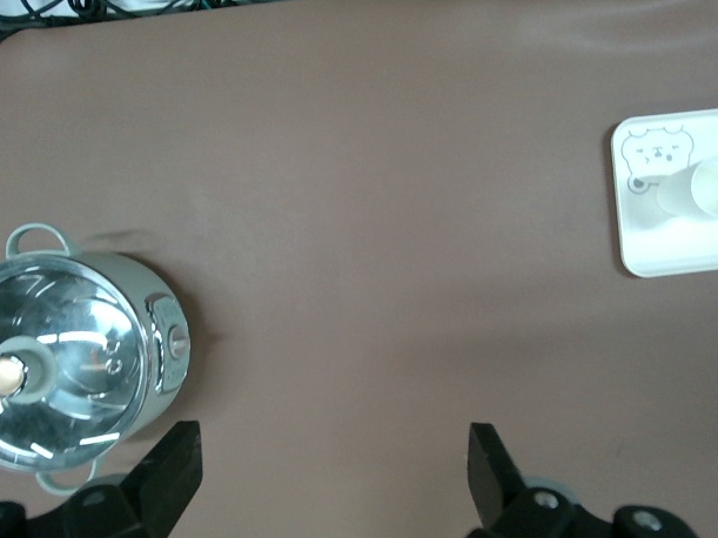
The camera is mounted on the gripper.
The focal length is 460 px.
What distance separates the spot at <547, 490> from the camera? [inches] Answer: Around 4.2 inches
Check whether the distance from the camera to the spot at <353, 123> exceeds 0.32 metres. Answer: Yes
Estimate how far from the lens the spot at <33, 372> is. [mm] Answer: Around 457 millimetres
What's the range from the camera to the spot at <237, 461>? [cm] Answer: Around 63.8 centimetres
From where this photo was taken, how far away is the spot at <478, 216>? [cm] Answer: Around 63.5 centimetres
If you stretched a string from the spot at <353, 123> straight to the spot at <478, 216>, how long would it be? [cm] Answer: Around 21.7 centimetres
